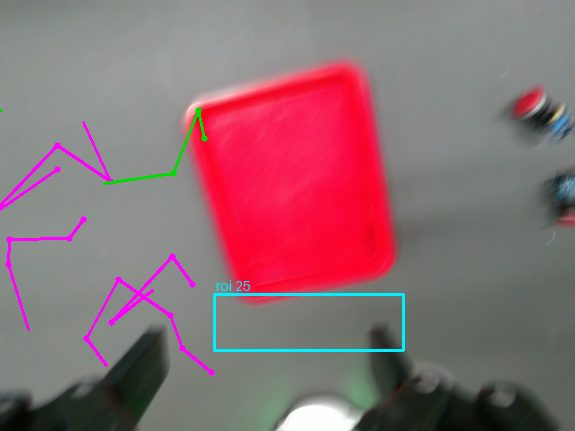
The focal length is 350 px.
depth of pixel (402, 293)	61cm
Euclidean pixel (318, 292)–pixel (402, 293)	15cm
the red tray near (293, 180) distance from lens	55cm
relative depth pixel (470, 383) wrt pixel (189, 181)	12cm
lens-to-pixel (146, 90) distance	51cm
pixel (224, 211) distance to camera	55cm
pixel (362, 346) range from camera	65cm
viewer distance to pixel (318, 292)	61cm
